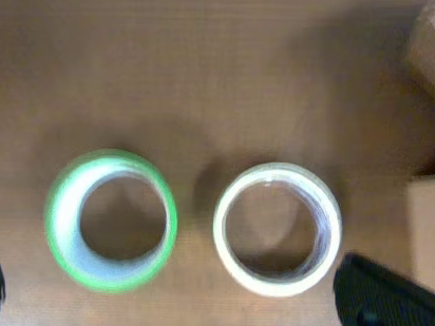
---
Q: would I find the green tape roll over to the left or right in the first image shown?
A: Left.
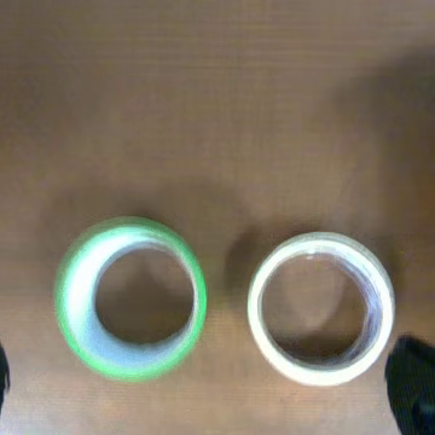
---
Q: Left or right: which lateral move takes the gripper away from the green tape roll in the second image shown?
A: Right.
